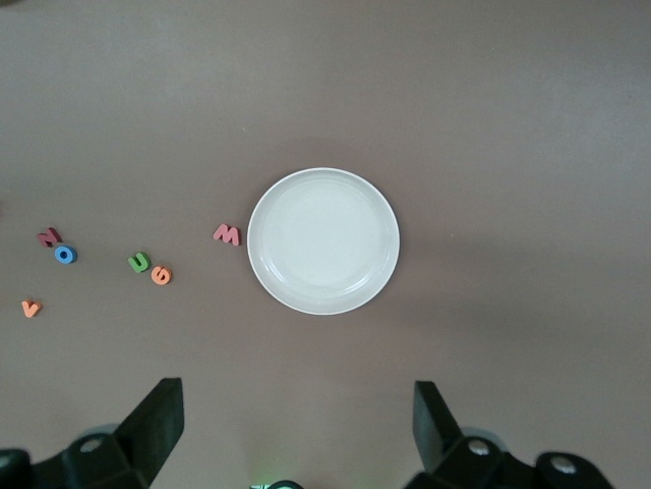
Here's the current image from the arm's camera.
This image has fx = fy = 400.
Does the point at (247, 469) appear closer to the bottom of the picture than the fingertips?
yes
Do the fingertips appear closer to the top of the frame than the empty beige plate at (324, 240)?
no
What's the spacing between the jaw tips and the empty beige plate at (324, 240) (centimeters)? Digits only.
37.5
